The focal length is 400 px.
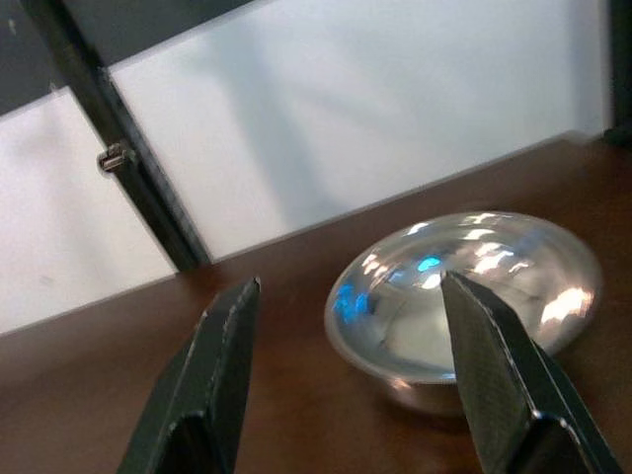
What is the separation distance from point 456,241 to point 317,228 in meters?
0.274

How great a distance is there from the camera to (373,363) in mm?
224

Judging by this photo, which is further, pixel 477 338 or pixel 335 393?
pixel 335 393

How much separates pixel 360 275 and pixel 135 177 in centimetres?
49.8

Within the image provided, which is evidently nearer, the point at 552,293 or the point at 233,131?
the point at 552,293

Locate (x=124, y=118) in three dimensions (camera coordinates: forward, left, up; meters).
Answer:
(0.679, 0.334, 0.196)

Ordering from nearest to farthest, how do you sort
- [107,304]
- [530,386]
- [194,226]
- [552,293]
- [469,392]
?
[530,386] → [469,392] → [552,293] → [107,304] → [194,226]

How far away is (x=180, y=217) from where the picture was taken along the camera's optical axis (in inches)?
28.70

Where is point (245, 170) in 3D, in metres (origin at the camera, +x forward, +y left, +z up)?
(0.798, 0.151, 0.125)

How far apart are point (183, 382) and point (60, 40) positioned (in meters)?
0.740

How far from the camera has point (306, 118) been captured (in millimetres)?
762

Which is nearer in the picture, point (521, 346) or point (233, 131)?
point (521, 346)

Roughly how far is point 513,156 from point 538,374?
0.486 meters

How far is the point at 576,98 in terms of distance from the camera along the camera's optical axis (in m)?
0.796

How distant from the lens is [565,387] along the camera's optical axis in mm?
69

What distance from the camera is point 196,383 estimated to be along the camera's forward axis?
69 millimetres

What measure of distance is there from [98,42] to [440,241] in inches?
26.07

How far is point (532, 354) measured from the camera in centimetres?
7.4

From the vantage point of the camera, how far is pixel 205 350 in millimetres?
75

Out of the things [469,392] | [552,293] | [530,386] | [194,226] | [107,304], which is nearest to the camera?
[530,386]

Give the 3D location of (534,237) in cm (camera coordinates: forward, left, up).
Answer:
(25.2, -13.5, -0.3)

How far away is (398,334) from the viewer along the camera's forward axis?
26.2cm

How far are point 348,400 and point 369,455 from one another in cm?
4.5
